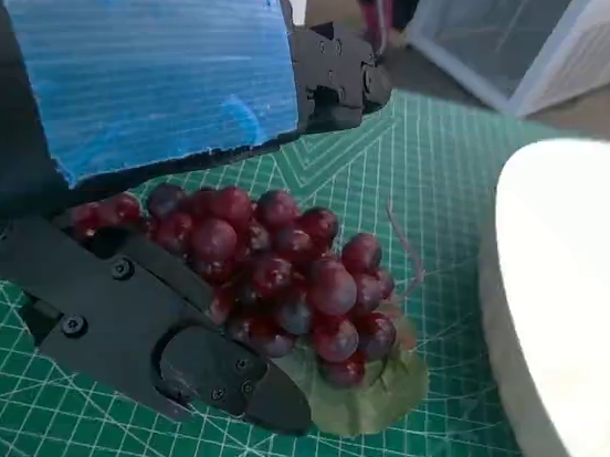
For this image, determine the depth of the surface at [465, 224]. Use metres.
That's 0.284 metres.
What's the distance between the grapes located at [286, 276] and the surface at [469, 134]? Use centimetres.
It's about 24.3 centimetres.
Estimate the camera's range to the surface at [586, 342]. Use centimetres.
Looks like 23.6 centimetres.
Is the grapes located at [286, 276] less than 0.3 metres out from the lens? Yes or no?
Yes.
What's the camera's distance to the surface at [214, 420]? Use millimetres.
Somewhere near 179 millimetres.
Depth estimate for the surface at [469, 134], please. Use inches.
The depth is 13.9 inches.
